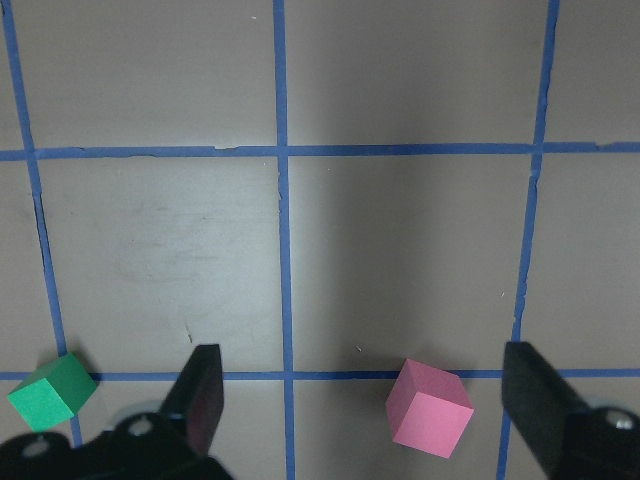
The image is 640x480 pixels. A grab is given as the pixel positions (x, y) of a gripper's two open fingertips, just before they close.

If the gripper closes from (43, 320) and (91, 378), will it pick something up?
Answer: No

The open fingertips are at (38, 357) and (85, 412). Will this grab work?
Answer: Yes

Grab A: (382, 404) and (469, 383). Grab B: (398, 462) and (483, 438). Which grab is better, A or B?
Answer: A

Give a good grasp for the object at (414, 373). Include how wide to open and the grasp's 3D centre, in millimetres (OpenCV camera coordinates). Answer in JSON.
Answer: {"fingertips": [[382, 415], [470, 390]], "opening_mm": 90, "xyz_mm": [98, 164, 466]}

